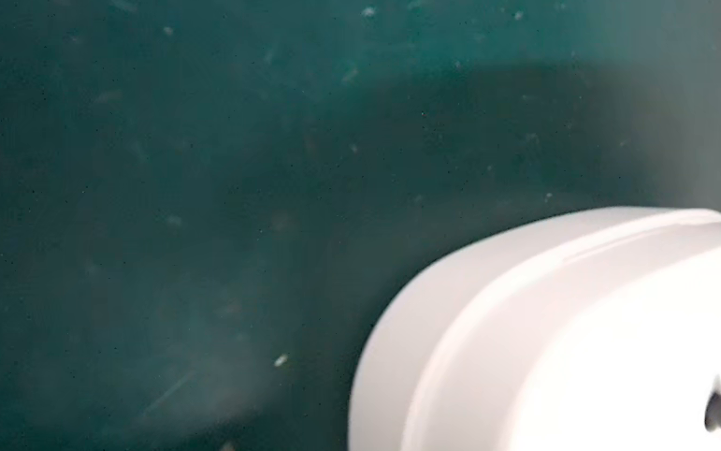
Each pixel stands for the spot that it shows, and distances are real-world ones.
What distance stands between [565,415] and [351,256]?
39 mm

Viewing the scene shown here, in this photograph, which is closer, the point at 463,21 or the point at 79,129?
the point at 79,129

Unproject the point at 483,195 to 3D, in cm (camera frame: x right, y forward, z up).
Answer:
(2.2, 10.8, 0.5)

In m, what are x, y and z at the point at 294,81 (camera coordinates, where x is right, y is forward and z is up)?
(-0.008, 0.092, 0.018)

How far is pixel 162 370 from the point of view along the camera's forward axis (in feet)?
0.290

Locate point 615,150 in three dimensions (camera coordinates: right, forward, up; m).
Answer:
(0.053, 0.123, 0.015)

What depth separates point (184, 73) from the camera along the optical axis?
3.38 inches

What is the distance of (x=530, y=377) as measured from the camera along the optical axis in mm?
75

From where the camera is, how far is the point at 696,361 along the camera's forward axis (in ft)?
0.283

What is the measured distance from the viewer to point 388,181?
3.93 inches

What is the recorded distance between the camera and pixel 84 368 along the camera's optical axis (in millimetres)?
84

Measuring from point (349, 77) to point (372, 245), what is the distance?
0.078ft

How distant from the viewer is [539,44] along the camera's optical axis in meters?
0.111

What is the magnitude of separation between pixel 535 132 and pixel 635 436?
54 millimetres

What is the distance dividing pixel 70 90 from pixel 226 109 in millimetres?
17

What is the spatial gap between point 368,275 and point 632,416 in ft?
0.146

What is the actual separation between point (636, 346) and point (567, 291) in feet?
0.040

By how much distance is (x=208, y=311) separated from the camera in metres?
0.090

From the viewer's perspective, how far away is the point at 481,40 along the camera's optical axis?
4.14 inches
